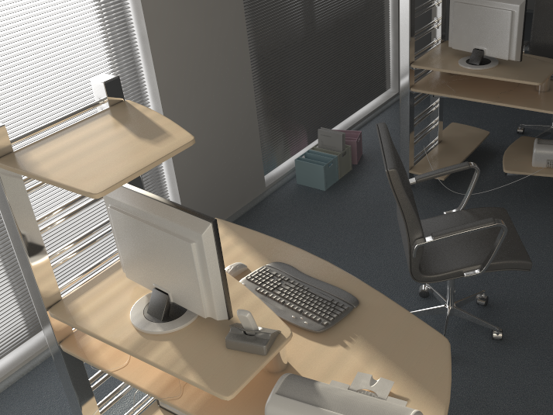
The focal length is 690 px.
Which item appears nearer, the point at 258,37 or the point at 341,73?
the point at 258,37

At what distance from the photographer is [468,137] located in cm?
506

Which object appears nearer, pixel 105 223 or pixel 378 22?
pixel 105 223

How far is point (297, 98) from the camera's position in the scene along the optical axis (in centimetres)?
506

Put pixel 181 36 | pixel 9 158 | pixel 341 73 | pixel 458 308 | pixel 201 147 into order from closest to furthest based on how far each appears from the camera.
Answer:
pixel 9 158 → pixel 458 308 → pixel 181 36 → pixel 201 147 → pixel 341 73

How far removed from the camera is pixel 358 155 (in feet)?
17.0

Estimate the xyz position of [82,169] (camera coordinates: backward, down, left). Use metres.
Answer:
(-2.06, -0.11, 0.57)

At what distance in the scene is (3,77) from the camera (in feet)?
10.4

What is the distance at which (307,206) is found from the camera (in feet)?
15.4

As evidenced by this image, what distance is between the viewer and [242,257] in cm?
290

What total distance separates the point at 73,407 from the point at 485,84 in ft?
10.2

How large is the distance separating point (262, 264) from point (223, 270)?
70 centimetres

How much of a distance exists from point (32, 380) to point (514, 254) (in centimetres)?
241

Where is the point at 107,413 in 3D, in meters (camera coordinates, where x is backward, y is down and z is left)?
(-3.22, 0.95, 0.78)

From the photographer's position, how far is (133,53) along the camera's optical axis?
373 cm

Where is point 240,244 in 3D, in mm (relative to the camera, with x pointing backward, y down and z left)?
(-2996, 162, 155)

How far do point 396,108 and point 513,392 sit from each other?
3414 mm

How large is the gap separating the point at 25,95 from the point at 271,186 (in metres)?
2.03

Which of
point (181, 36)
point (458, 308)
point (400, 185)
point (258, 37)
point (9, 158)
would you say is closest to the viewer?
point (9, 158)

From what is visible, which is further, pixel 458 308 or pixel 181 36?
pixel 181 36

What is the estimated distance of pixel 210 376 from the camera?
2.08 metres

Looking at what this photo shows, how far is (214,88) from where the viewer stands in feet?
13.8

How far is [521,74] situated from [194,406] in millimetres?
2864
